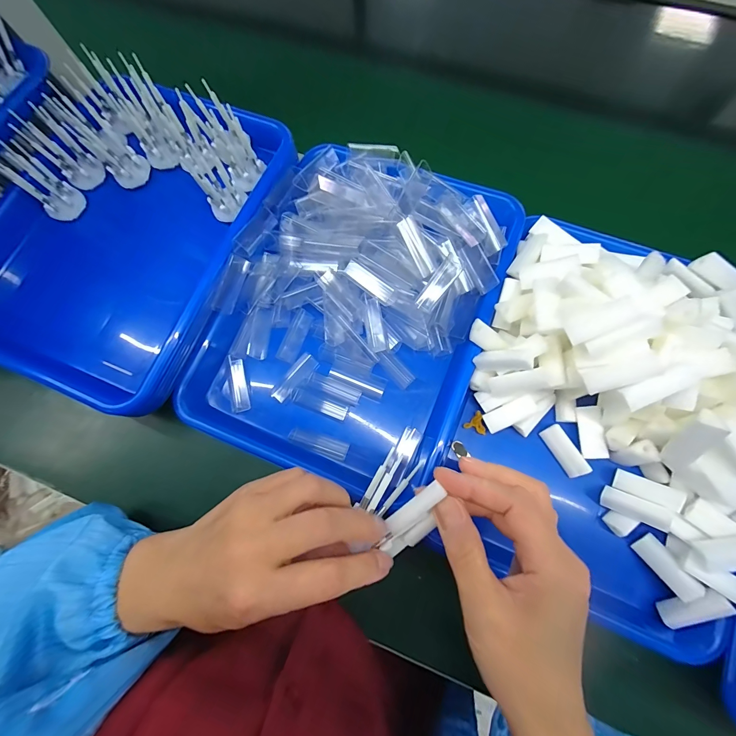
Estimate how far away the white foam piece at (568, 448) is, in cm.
29.8
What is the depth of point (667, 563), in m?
0.263
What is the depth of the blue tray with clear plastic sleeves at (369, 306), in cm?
32.7
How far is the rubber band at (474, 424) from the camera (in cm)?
31.2
